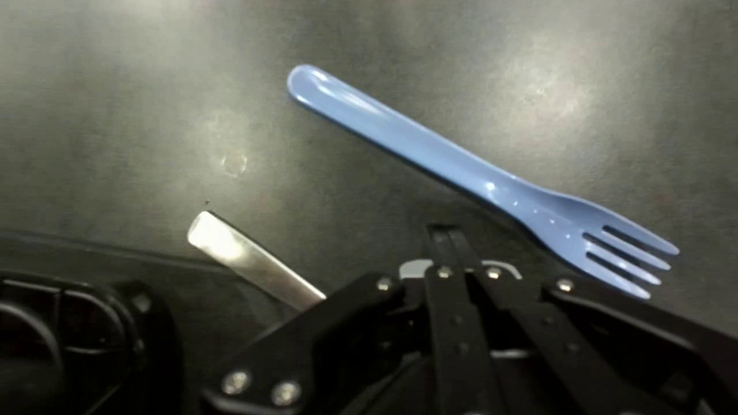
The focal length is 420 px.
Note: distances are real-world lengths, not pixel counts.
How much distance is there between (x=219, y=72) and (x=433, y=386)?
18.2 centimetres

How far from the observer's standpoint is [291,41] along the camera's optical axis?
200mm

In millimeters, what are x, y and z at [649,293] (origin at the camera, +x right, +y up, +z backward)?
(121, -37, -182)

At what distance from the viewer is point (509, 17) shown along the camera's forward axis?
7.38 inches

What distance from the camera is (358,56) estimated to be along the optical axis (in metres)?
0.20

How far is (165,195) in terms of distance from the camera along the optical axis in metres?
0.21

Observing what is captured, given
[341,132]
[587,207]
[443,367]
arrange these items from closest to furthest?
[443,367] → [587,207] → [341,132]

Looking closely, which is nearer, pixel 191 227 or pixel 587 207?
pixel 587 207

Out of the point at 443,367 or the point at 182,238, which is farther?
the point at 182,238

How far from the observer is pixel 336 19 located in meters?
0.20

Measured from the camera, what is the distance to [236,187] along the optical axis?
0.21 meters

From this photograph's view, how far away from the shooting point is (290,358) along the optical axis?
90 millimetres

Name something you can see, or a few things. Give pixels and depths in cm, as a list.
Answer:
- metal knife [253,260]: 20.3 cm

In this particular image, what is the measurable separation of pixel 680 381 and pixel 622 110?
0.12 meters

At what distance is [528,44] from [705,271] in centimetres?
12.4

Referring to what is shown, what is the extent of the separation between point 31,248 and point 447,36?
0.771 ft

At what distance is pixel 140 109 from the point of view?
0.694 ft

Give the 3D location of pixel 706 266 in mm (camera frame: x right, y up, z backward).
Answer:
(144, -25, -181)
